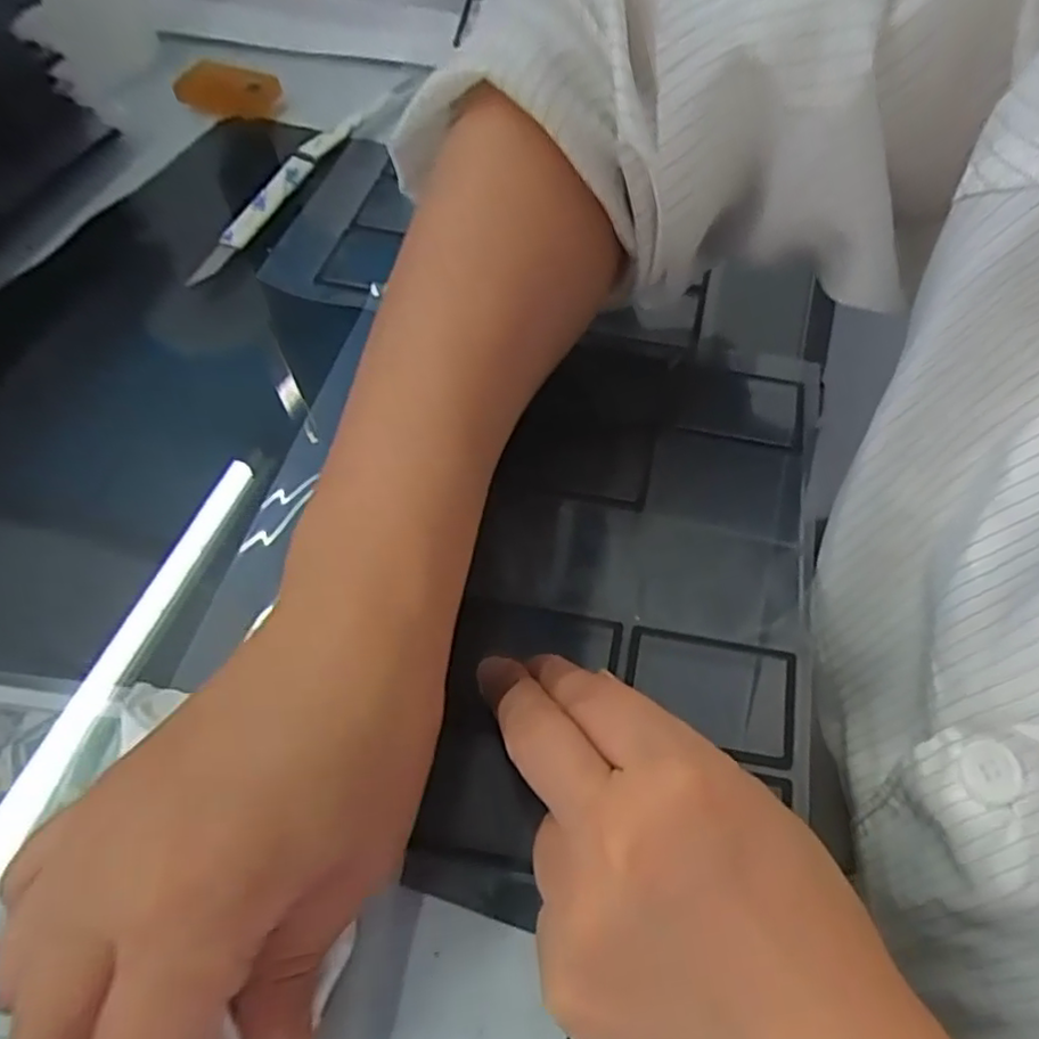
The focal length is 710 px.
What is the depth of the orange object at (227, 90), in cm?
41.4
